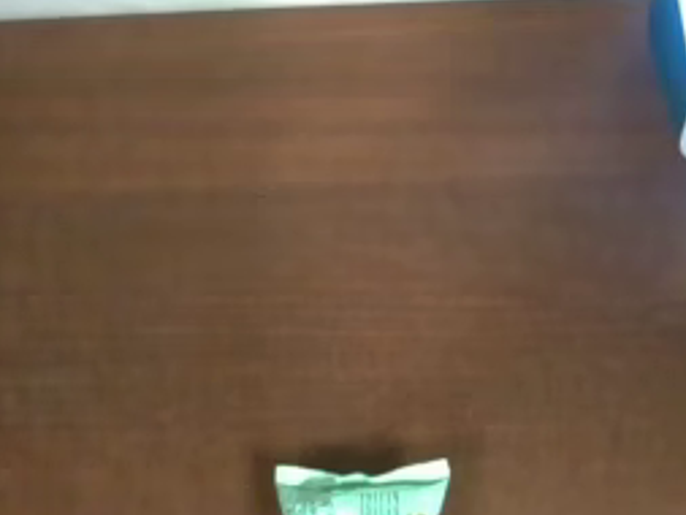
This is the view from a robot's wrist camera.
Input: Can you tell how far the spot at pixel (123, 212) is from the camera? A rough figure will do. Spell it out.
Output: five hundred forty-five millimetres
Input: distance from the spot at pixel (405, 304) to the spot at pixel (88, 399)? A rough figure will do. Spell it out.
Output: one hundred eighty-six millimetres
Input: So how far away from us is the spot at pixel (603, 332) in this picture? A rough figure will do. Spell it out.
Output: four hundred ninety-five millimetres
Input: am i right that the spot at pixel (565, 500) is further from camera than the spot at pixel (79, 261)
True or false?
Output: false
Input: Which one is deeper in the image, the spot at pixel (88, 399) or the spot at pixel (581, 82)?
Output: the spot at pixel (581, 82)
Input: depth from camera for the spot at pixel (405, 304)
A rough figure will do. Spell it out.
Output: five hundred eight millimetres
